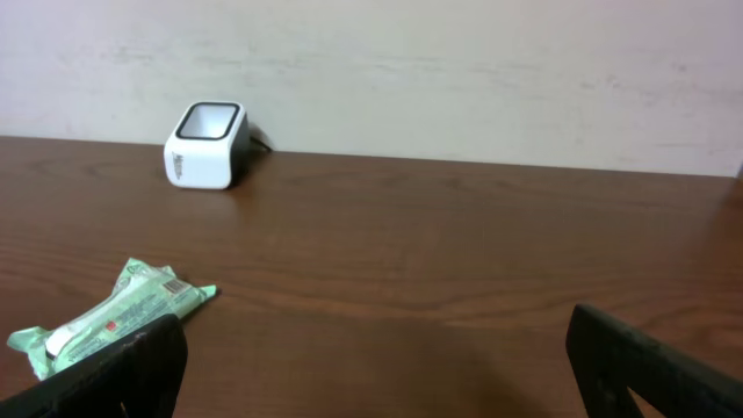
Given the gripper's current pointing direction, how far ahead of the fingertips is the green packet?
Roughly 16.5 centimeters
Left or right of the gripper: the green packet?
Left
